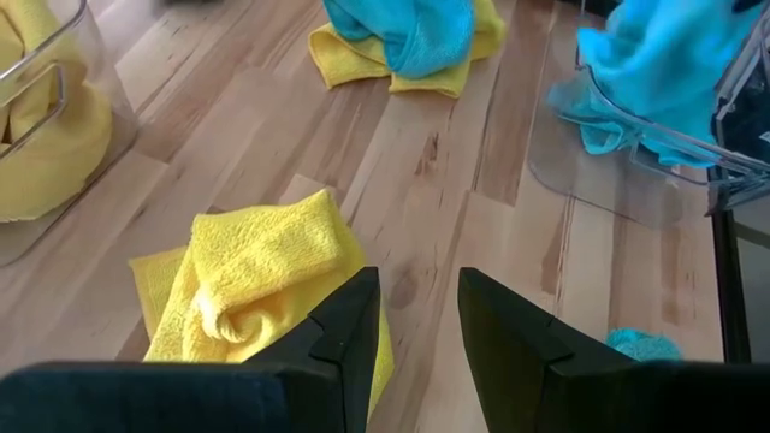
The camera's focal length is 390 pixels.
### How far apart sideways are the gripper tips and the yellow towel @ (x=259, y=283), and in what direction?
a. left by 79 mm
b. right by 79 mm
a

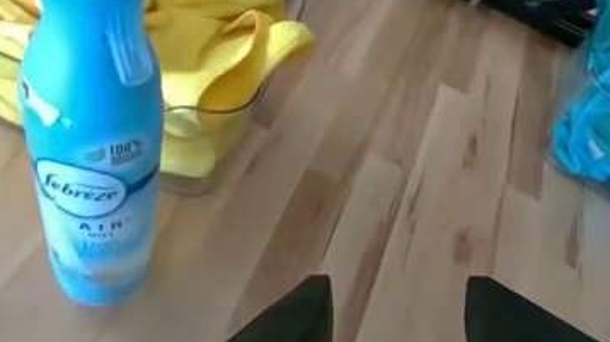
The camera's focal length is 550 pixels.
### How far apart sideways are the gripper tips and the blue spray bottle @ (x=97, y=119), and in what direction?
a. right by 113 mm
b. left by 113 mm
b

